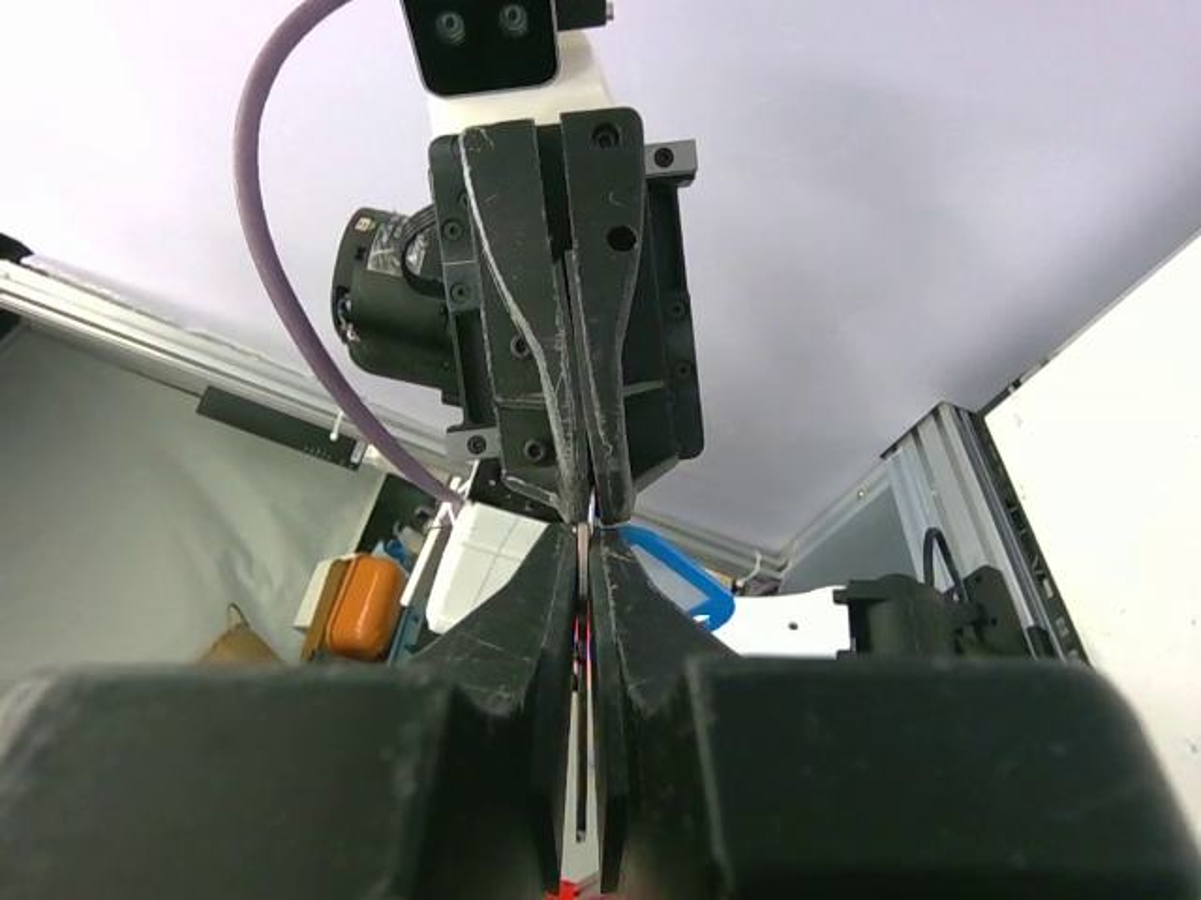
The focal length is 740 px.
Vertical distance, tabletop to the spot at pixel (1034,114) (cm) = 15.0
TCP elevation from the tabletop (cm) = 43.7
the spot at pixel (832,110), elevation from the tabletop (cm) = 27.6
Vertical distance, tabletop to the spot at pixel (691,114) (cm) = 36.4
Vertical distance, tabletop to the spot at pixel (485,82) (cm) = 49.2
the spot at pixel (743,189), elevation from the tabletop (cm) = 29.8
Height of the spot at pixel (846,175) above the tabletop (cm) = 23.6
